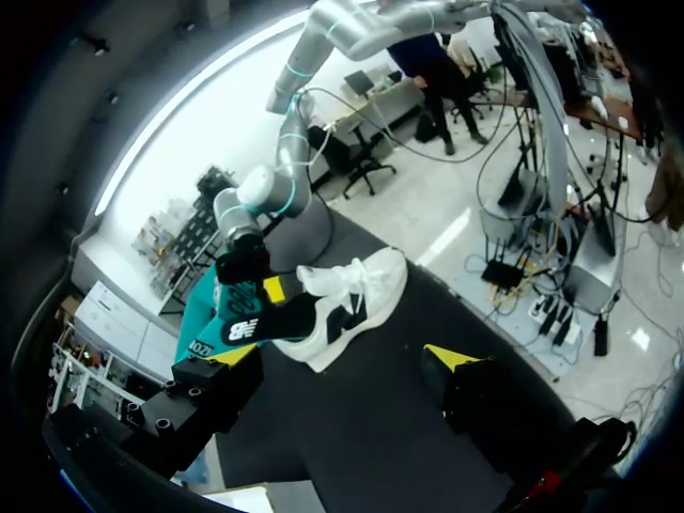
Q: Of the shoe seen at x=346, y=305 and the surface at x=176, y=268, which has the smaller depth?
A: Closer: the shoe seen at x=346, y=305
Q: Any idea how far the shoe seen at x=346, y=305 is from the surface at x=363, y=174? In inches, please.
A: I get 89.3 inches.
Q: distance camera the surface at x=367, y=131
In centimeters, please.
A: About 313.4 centimeters from the camera.
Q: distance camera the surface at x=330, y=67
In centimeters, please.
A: The camera is 247.1 centimeters from the surface at x=330, y=67.
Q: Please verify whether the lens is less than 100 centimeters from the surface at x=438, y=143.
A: No.
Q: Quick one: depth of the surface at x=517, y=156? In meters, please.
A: Around 1.372 meters.
